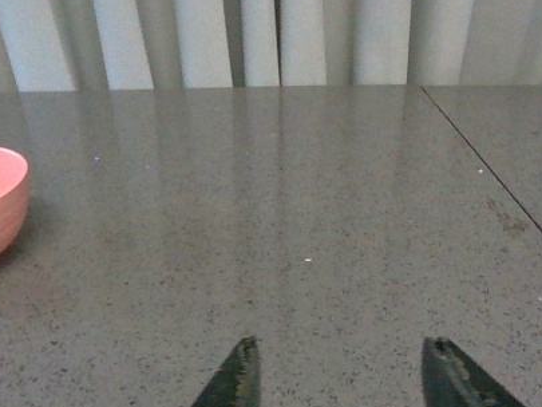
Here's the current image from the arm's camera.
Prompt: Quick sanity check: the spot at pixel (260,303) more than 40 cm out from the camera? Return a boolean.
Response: False

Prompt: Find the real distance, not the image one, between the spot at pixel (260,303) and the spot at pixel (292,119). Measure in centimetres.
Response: 33.5 cm.

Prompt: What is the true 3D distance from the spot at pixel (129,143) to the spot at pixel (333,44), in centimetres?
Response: 33.0 cm.

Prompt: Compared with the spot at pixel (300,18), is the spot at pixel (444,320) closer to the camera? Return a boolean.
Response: True

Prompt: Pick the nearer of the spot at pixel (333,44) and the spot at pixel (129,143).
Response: The spot at pixel (129,143).

